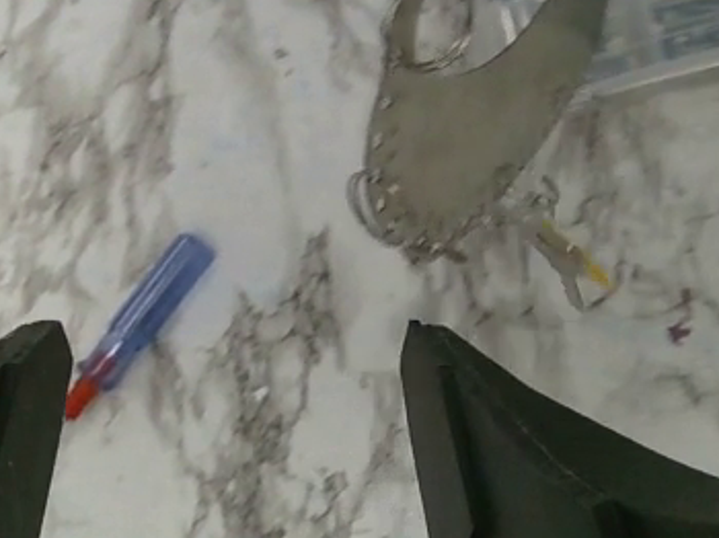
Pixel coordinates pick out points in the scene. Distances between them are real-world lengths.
the spot at column 323, row 504 / the spot at column 134, row 91 distance ... 0.26 m.
the spot at column 245, row 56 → the spot at column 695, row 333 length ... 0.27 m.
spatial distance the spot at column 109, row 366 to the spot at column 251, row 366 ... 0.08 m.
the spot at column 251, row 366 z-depth ... 0.42 m.
greater camera distance (the spot at column 695, row 333, the spot at column 134, row 91) ... The spot at column 134, row 91.
distance from camera to the spot at column 245, row 56 ... 0.45 m.
